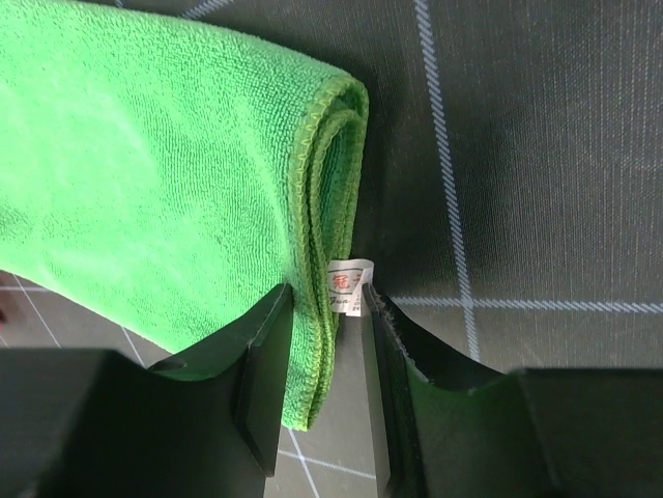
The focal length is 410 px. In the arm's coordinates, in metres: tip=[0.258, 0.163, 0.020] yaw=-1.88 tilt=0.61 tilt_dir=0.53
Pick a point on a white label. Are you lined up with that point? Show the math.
White label: at (346, 275)
Going straight down, the gripper lands at: (325, 297)
Error right in the image ≈ 0.008 m
Error up in the image ≈ 0.012 m
Image right, in the arm's axes = (cos(yaw), sin(yaw)) = (cos(-1.88), sin(-1.88)) = (-0.304, -0.953)
Image up, in the arm's axes = (-sin(yaw), cos(yaw)) = (0.953, -0.304)
Move = error right · image right + error up · image up = 0.008 · (-0.304, -0.953) + 0.012 · (0.953, -0.304) = (0.009, -0.011) m
Target = tip + move = (0.258, 0.163) + (0.009, -0.011) = (0.267, 0.152) m
Length of the move = √(0.009² + (-0.011)²) = 0.014 m
Lined up (within 0.02 m)? 0.014 < 0.02, so yes
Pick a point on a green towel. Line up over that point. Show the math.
Green towel: at (180, 158)
Going straight down, the gripper lands at: (325, 297)
Error right in the image ≈ -0.055 m
Error up in the image ≈ 0.047 m
Image right, in the arm's axes = (cos(yaw), sin(yaw)) = (cos(-1.88), sin(-1.88)) = (-0.304, -0.953)
Image up, in the arm's axes = (-sin(yaw), cos(yaw)) = (0.953, -0.304)
Move = error right · image right + error up · image up = -0.055 · (-0.304, -0.953) + 0.047 · (0.953, -0.304) = (0.062, 0.038) m
Target = tip + move = (0.258, 0.163) + (0.062, 0.038) = (0.320, 0.201) m
Length of the move = √(0.062² + 0.038²) = 0.073 m
Lined up to begin with (within 0.02 m)? 0.073 ≥ 0.02, so no
